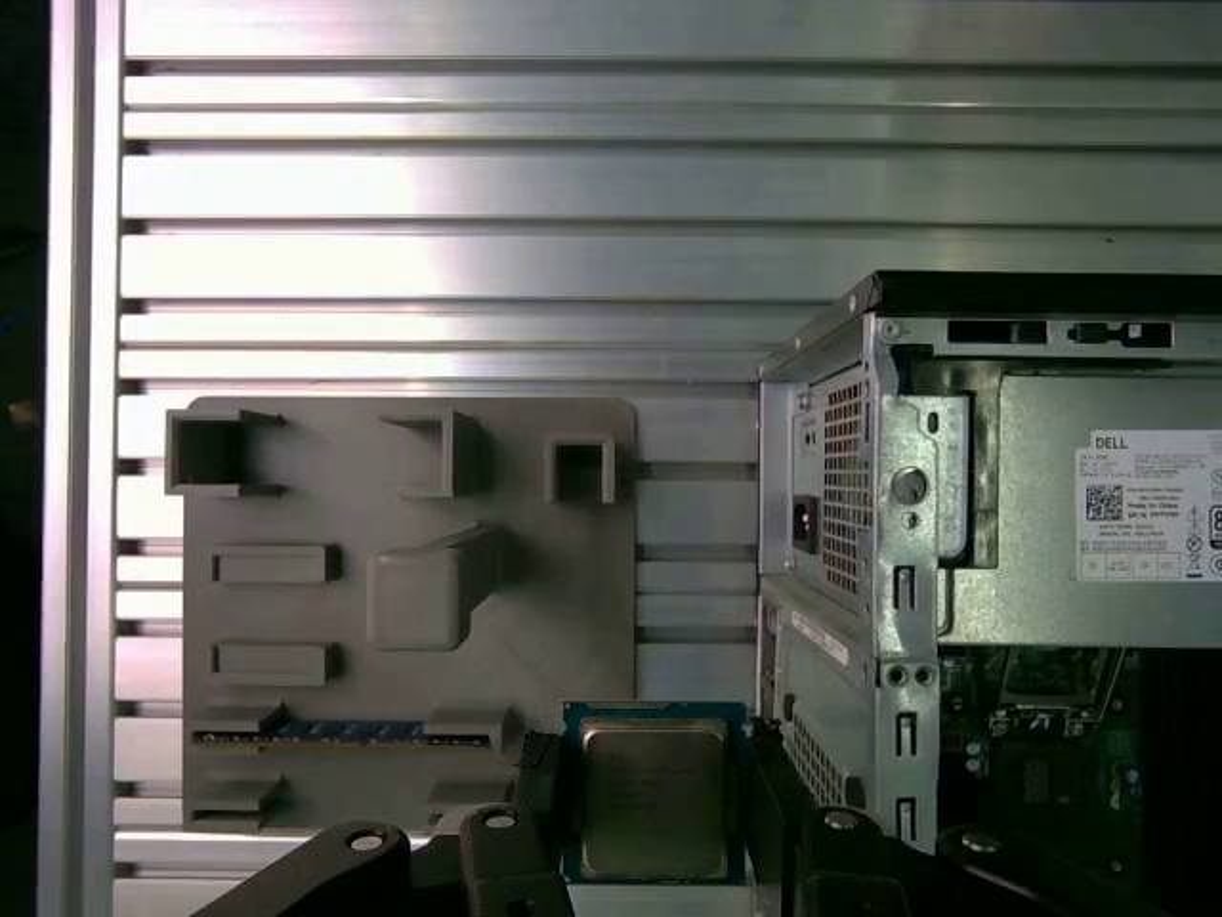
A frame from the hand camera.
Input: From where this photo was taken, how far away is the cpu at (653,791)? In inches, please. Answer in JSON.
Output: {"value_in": 5.8}
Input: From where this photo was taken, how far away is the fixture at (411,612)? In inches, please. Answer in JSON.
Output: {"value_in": 8.8}
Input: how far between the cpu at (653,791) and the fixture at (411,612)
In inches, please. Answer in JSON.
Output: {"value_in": 4.1}
